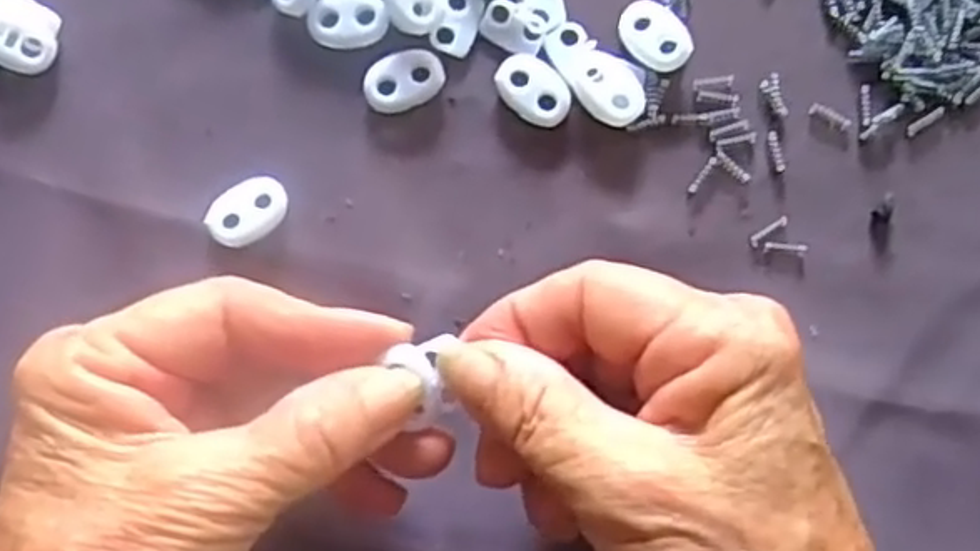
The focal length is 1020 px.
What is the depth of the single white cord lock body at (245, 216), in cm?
28.5
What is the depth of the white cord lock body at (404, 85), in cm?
28.8
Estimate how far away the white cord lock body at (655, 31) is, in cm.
28.7
